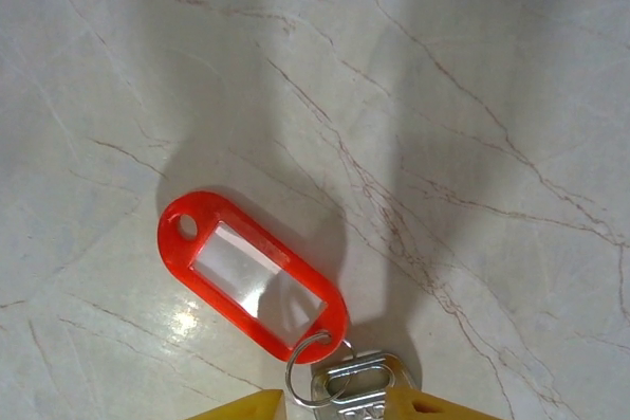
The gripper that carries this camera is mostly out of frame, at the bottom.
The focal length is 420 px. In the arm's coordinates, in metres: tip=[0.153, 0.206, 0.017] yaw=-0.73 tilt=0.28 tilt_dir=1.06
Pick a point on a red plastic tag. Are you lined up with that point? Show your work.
Red plastic tag: pixel (253, 277)
Where the gripper would land: (335, 394)
Gap right in the picture ~ -0.018 m
Gap up in the picture ~ 0.029 m
Picture right, in the arm's axes = (cos(yaw), sin(yaw)) = (cos(-0.73), sin(-0.73)) = (0.745, -0.667)
Picture up, in the arm's axes = (-sin(yaw), cos(yaw)) = (0.667, 0.745)
Move = gap right * picture right + gap up * picture up = -0.018 * (0.745, -0.667) + 0.029 * (0.667, 0.745) = (0.006, 0.034) m
Target = tip + move = (0.153, 0.206) + (0.006, 0.034) = (0.159, 0.240) m
Distance to move = sqrt(0.006**2 + 0.034**2) = 0.035 m
Lined up (within 0.02 m)? 0.035 >= 0.02, so no
